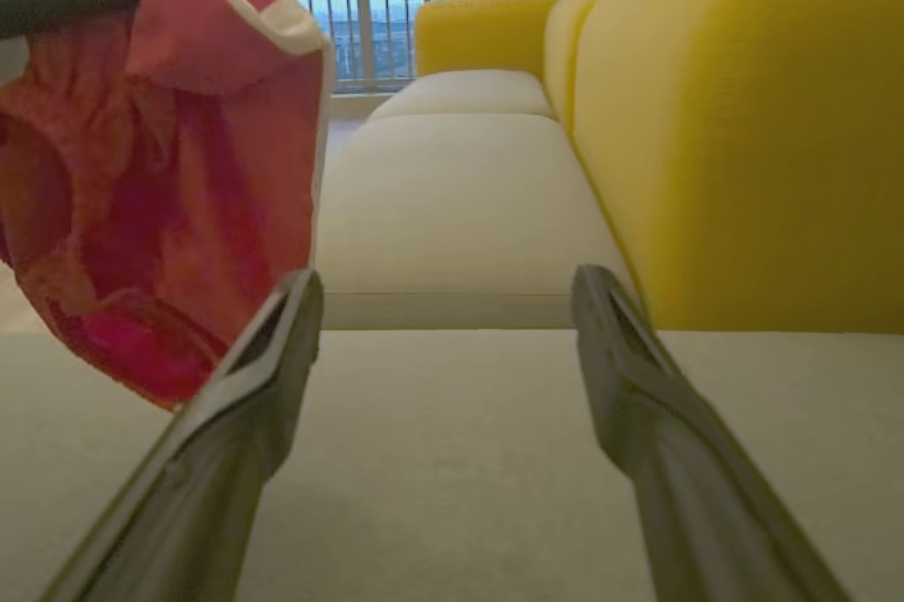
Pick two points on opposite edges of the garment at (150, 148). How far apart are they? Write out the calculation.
Actual span ≈ 13.6 cm
Edge pixels: (24, 67), (309, 250)
Span in the image = √((309 − 24)² + (250 − 67)²) = 339 px
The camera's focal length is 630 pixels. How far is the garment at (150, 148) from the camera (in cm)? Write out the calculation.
Distance from the camera = focal length × actual span / span in the image = 630 × 13.6 / 339 = 25.3 cm
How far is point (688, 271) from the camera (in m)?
0.64
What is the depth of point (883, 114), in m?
0.54
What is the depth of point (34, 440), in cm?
39.6
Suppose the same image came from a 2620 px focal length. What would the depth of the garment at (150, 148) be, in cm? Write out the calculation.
Distance from the camera = focal length × actual span / span in the image = 2620 × 13.6 / 339 = 105.1 cm
